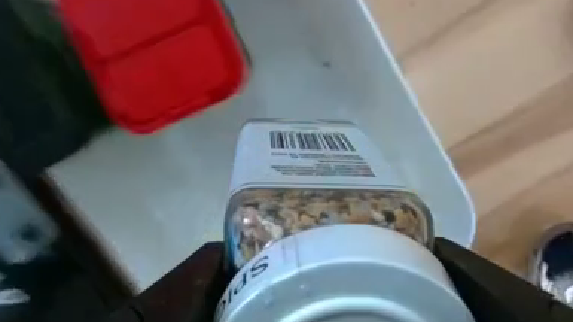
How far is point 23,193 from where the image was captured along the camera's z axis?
224mm

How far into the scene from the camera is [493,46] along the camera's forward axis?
0.246 meters

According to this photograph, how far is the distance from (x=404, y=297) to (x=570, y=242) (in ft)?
0.728

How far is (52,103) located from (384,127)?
15.9 cm

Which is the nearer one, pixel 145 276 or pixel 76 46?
pixel 76 46

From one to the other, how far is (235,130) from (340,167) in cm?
14.0

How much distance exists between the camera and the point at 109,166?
243 millimetres

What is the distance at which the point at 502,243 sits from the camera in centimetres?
27.1

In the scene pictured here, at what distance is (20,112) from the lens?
159 millimetres

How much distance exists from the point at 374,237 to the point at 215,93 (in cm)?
9.7

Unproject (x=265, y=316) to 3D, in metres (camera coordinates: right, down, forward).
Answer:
(-0.003, 0.023, 0.072)

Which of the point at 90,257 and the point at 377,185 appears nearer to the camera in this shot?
the point at 377,185

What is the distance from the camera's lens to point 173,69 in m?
0.157

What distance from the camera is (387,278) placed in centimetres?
7.2

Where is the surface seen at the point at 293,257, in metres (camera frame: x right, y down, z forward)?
(0.001, 0.015, 0.075)

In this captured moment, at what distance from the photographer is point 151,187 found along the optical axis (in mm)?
247

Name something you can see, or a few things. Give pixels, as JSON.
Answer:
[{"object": "silver-capped glass seasoning jar", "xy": [331, 294]}]
